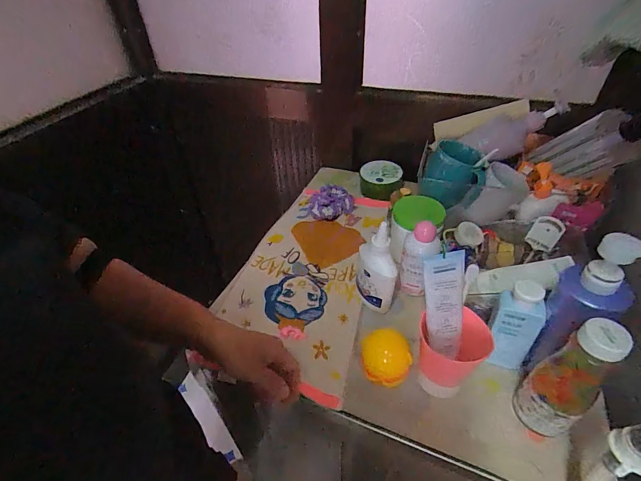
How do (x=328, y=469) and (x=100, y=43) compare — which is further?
(x=328, y=469)

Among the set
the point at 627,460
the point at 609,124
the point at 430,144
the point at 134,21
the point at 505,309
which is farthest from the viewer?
the point at 134,21

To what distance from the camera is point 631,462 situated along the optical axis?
0.301 metres

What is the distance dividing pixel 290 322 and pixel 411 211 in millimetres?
289

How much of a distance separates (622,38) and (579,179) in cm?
21.2

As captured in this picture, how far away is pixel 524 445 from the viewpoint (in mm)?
434

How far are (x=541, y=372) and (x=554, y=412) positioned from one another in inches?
1.86

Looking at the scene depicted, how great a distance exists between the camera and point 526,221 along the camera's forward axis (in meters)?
0.621

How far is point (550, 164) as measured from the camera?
0.580 metres

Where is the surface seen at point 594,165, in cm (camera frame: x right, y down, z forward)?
(44.9, -12.3, 56.8)

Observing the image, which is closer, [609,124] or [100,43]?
[609,124]

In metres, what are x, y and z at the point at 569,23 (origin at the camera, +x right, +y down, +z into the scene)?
(0.446, -0.387, 0.620)

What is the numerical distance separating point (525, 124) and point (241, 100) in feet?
2.219

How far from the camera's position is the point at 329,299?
0.612 m

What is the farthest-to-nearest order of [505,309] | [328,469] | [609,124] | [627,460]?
[328,469] > [609,124] > [505,309] > [627,460]

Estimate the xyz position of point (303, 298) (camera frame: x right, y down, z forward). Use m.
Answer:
(-0.030, 0.104, 0.618)

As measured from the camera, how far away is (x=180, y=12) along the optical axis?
0.696 metres

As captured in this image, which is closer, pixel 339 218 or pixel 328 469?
pixel 339 218

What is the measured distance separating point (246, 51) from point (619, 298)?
784 millimetres

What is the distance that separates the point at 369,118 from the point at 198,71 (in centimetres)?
46.9

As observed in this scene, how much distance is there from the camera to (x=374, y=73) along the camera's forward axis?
778 millimetres

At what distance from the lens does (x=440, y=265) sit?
0.421 m

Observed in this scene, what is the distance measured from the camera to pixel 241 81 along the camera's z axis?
934mm
